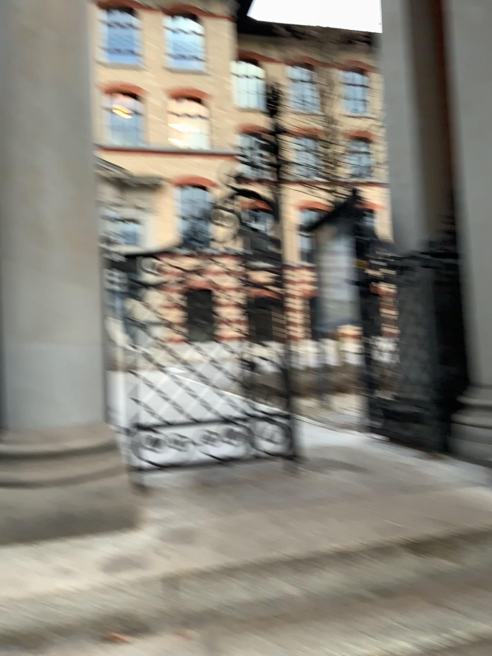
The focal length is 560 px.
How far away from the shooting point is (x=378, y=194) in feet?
11.8

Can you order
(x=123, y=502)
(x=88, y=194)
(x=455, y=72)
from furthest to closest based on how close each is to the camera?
(x=455, y=72)
(x=88, y=194)
(x=123, y=502)

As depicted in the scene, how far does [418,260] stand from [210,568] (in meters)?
2.12

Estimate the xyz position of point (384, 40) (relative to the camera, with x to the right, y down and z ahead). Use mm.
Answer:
(855, -1774, 3459)

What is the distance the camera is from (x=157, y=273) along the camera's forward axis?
2704 millimetres

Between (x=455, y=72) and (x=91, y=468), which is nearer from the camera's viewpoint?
(x=91, y=468)

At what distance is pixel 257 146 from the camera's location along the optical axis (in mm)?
2848

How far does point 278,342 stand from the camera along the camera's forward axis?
111 inches

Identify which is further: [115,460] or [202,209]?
[202,209]

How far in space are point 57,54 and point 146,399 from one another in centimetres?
148

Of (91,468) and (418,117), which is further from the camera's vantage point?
(418,117)

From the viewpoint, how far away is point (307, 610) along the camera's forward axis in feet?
5.11

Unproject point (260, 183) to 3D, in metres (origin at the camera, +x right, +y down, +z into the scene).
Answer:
(0.07, -0.73, 2.84)

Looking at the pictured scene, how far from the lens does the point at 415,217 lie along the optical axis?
3.34 meters

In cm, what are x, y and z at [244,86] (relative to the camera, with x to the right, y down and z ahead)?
(-1, -122, 282)

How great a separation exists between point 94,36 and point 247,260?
1.18 metres

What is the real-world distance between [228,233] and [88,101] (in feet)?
3.00

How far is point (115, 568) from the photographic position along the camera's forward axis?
5.34 ft

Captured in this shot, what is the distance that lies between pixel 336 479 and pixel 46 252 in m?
1.53

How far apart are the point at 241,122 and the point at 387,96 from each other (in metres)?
1.21

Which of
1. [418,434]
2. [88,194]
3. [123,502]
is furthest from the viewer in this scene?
[418,434]

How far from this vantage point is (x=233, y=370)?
9.04ft

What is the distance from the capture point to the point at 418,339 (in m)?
3.33
